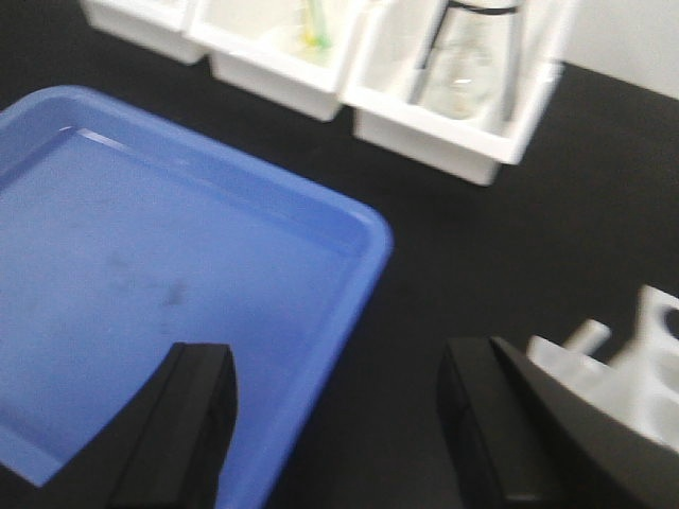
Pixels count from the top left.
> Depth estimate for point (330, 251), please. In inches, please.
16.5 in
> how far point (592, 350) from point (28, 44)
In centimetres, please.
61.2 cm
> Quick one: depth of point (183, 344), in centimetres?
10.7 cm
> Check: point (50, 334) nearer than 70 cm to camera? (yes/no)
yes
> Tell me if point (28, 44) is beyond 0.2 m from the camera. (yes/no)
yes
